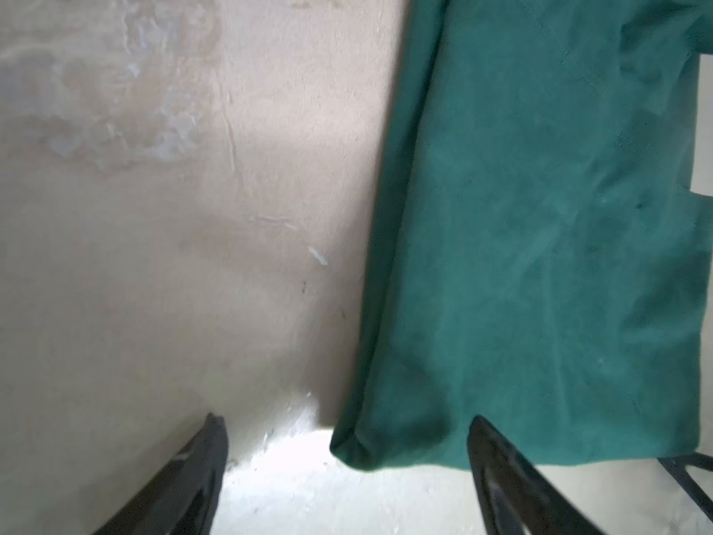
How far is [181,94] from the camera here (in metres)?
0.089

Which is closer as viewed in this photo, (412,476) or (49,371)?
(49,371)

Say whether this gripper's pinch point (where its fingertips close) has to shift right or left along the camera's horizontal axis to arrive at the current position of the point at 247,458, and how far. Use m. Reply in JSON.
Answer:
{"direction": "left", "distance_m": 0.034}

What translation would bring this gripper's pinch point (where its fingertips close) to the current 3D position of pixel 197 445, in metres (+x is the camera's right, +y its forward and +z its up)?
(-0.040, -0.014, 0.003)

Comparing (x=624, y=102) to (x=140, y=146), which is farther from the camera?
(x=624, y=102)

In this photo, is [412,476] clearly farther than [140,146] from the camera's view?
Yes

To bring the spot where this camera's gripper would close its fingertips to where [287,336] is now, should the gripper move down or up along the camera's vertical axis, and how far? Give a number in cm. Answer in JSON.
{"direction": "up", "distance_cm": 2.5}

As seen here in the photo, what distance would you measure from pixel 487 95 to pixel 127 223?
0.461 ft

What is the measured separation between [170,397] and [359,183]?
93 millimetres

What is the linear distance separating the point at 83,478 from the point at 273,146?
107 millimetres

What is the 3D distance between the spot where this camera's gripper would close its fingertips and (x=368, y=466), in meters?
0.021

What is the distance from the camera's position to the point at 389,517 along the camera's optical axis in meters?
0.131

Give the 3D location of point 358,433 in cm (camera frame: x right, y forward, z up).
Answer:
(0.0, 10.6, -5.4)

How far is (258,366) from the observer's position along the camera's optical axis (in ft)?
0.338

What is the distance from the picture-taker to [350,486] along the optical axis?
12.2 centimetres

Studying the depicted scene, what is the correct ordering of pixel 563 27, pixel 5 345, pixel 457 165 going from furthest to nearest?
pixel 563 27 → pixel 457 165 → pixel 5 345

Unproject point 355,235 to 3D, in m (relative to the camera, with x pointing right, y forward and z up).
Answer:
(-0.001, 0.117, 0.012)

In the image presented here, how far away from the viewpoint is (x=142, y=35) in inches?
3.31

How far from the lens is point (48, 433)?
0.078 metres

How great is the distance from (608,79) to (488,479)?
0.192 metres

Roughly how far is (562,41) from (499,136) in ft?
0.200

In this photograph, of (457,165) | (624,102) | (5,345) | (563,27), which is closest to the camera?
(5,345)

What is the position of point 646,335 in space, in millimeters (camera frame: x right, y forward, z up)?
(166, 177, -36)

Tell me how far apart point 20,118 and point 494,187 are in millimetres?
154

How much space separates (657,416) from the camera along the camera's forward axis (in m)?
0.188

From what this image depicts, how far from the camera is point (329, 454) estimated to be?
117 mm

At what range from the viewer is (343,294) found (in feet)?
0.381
